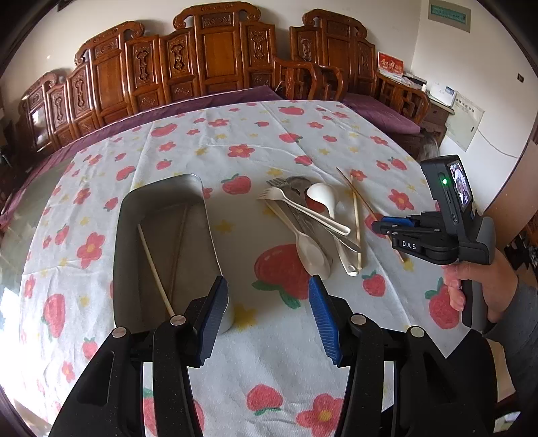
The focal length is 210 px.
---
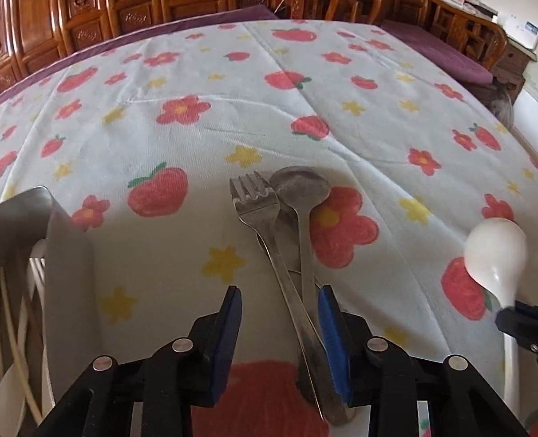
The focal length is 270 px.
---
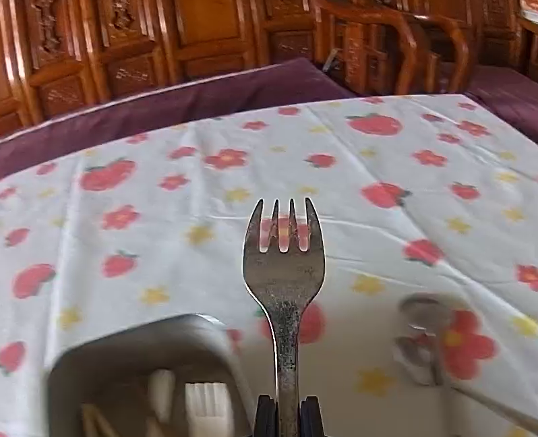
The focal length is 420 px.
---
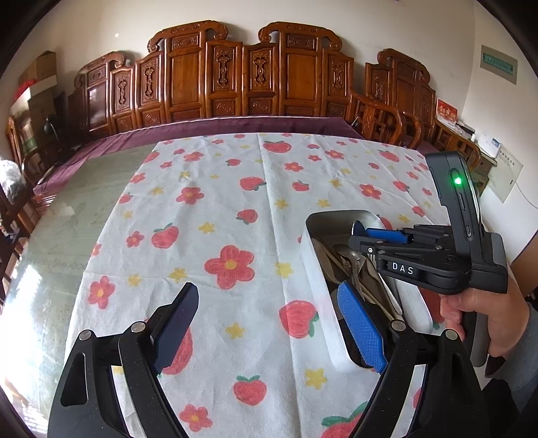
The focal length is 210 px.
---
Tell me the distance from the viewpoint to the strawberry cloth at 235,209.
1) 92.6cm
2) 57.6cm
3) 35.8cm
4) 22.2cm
3) 35.8cm
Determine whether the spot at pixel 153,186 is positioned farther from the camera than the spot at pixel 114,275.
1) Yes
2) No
1) Yes
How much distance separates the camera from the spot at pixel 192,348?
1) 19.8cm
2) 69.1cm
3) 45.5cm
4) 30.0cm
1) 19.8cm
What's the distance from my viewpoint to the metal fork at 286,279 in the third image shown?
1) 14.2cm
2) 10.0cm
1) 14.2cm
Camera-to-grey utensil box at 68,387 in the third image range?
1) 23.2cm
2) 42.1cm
1) 23.2cm
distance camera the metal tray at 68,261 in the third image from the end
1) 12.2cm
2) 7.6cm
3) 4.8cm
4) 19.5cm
1) 12.2cm
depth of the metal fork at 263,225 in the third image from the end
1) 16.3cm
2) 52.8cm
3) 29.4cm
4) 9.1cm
1) 16.3cm
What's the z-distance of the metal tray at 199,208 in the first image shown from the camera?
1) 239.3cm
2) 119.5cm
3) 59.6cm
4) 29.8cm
4) 29.8cm
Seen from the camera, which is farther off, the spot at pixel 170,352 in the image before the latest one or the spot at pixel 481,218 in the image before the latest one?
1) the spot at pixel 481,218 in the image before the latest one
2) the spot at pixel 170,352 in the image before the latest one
1) the spot at pixel 481,218 in the image before the latest one
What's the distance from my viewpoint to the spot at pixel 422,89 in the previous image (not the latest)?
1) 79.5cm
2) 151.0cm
1) 79.5cm
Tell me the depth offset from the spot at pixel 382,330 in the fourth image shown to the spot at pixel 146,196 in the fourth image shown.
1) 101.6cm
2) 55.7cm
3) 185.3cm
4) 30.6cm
4) 30.6cm
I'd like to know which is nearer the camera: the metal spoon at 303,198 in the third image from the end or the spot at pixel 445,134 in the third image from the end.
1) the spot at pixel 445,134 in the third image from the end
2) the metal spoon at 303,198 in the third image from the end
2) the metal spoon at 303,198 in the third image from the end
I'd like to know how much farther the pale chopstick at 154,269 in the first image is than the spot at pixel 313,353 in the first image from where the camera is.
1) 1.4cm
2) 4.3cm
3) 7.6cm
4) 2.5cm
2) 4.3cm
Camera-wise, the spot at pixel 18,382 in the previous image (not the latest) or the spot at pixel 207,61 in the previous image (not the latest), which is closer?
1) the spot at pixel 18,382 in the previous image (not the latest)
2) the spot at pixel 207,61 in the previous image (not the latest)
1) the spot at pixel 18,382 in the previous image (not the latest)
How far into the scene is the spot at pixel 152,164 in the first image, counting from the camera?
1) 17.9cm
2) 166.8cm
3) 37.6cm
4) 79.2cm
3) 37.6cm
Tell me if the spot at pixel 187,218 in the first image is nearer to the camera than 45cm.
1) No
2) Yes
2) Yes
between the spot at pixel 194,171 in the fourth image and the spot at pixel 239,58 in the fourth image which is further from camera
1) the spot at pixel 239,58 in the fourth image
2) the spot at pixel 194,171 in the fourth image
1) the spot at pixel 239,58 in the fourth image
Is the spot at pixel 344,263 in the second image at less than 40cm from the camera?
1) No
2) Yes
2) Yes
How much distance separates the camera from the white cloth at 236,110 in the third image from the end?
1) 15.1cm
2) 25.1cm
2) 25.1cm
